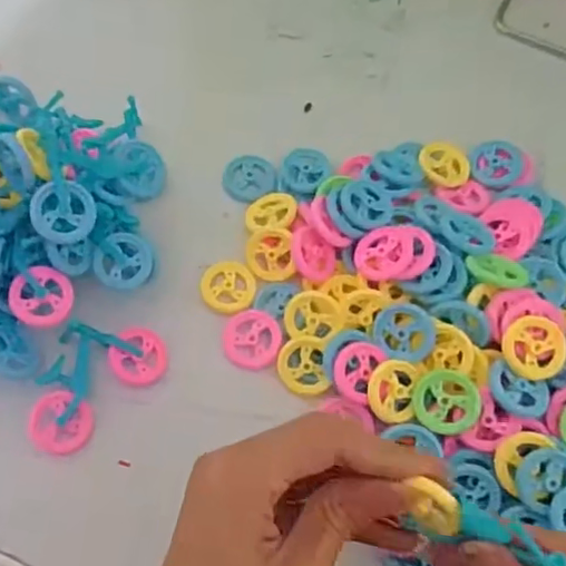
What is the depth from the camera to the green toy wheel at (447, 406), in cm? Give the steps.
Edges: (411, 402), (482, 402)
Real size across the view ≈ 3.4 cm
Apparent size = 482 − 411 = 71 px
Focal length ≈ 650 px
Distance = focal length × real size / apparent size = 650 × 3.4 / 71 = 31.1 cm
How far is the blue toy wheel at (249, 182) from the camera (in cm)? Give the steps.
Edges: (221, 179), (277, 179)
Real size across the view ≈ 3.2 cm
Apparent size = 277 − 221 = 56 px
Distance = focal length × real size / apparent size = 650 × 3.2 / 56 = 37.1 cm
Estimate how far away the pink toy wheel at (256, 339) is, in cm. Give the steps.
Edges: (221, 338), (283, 338)
Real size across the view ≈ 3.2 cm
Apparent size = 283 − 221 = 62 px
Distance = focal length × real size / apparent size = 650 × 3.2 / 62 = 33.5 cm
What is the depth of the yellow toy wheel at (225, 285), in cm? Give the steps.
Edges: (199, 288), (257, 288)
Real size across the view ≈ 3.2 cm
Apparent size = 257 − 199 = 58 px
Distance = focal length × real size / apparent size = 650 × 3.2 / 58 = 35.9 cm
